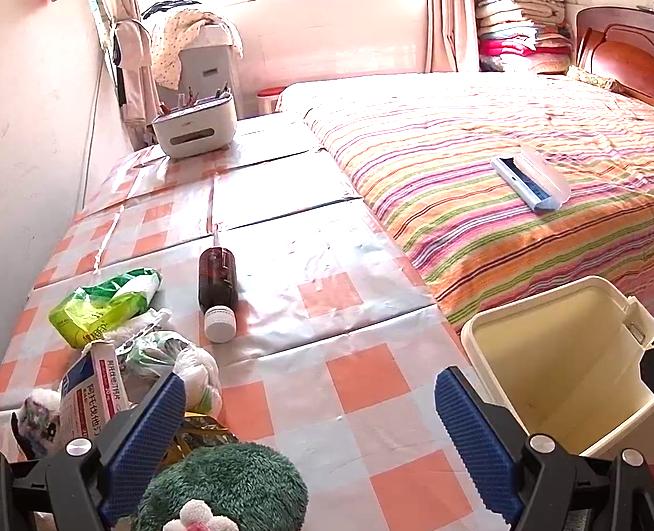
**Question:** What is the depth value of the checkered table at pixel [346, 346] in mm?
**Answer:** 308 millimetres

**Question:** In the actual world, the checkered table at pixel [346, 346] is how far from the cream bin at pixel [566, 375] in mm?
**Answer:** 313 millimetres

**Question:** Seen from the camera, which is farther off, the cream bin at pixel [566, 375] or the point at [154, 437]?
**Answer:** the cream bin at pixel [566, 375]

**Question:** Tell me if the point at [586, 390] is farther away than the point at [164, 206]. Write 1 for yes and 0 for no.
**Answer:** 0

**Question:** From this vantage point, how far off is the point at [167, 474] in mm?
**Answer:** 149 millimetres

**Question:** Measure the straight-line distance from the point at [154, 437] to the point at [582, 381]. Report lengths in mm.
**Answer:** 468 millimetres

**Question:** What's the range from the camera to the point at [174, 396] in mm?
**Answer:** 102 millimetres

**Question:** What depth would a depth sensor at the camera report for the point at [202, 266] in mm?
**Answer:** 367 millimetres

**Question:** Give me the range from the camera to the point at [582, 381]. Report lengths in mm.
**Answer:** 348 millimetres

